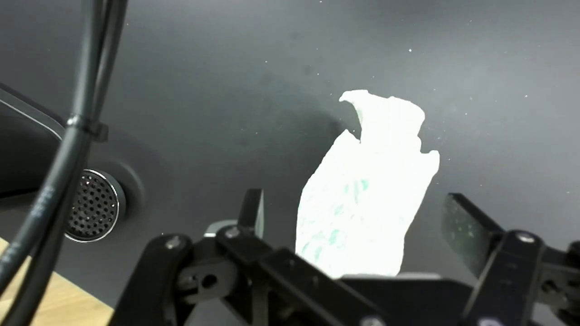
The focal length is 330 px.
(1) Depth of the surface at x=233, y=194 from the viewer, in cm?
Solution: The surface at x=233, y=194 sits about 42.5 centimeters away.
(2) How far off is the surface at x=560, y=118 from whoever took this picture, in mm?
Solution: I'd say 388 millimeters.
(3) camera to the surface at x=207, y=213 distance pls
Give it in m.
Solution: 0.430 meters from the camera.
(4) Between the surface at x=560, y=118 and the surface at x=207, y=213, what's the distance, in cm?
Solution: Around 43.9 centimeters.
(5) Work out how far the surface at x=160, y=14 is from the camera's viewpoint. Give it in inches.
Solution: It's about 16.2 inches away.
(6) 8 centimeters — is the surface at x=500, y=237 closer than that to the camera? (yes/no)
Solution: No.
